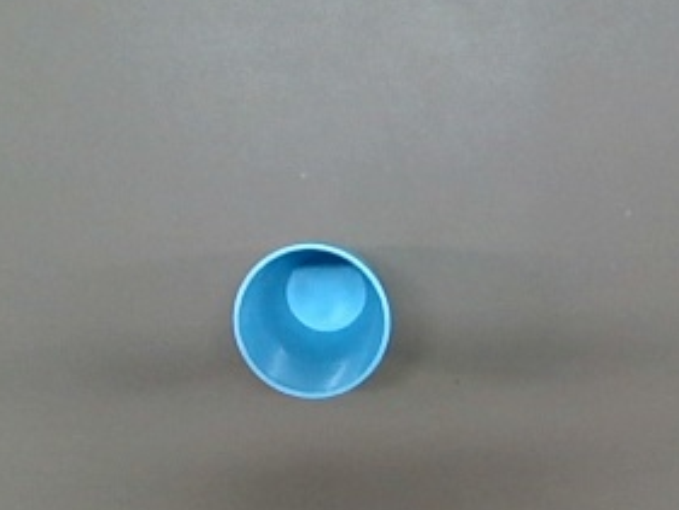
Q1. How far is the spot at pixel (433, 165) from the spot at pixel (382, 329) (cm)? Digits only.
A1. 10.7

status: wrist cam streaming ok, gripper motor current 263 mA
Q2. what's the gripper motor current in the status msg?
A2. The gripper motor current is 263 mA.

Q3. Give me the direct distance from the blue cup located at (310, 325) to the spot at pixel (564, 131). (Unit: cm) Digits only.
A3. 19.2

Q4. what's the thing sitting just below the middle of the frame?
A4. a blue cup

Q5. I'd like the distance from the camera to the spot at pixel (564, 131). (Unit: cm) Digits only.
A5. 55.4

Q6. what depth is the spot at pixel (382, 329) at
(Unit: cm) Digits only.
A6. 52.4

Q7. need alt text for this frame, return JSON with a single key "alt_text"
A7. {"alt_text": "Top-down view of an empty blue cup on a plain grey surface"}

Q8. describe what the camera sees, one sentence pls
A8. An empty blue cup stands open end up on a plain grey surface, seen from above.

